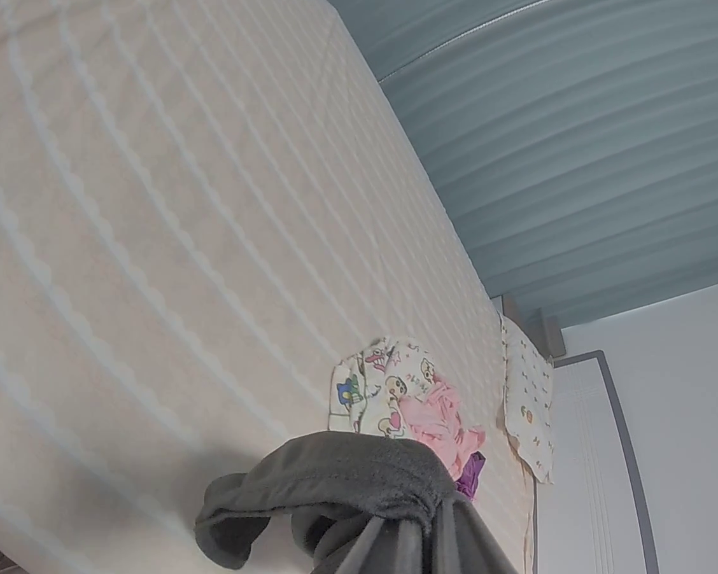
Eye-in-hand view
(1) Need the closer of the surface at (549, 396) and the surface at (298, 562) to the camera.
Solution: The surface at (298, 562) is nearer.
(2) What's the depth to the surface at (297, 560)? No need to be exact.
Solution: Maybe 313 millimetres.
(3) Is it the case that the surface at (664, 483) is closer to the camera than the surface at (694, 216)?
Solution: yes
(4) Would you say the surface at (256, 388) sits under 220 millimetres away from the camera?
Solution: no
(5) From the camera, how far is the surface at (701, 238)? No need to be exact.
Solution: 1182 millimetres.
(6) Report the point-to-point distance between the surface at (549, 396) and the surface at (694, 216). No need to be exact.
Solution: 1243 millimetres or so.
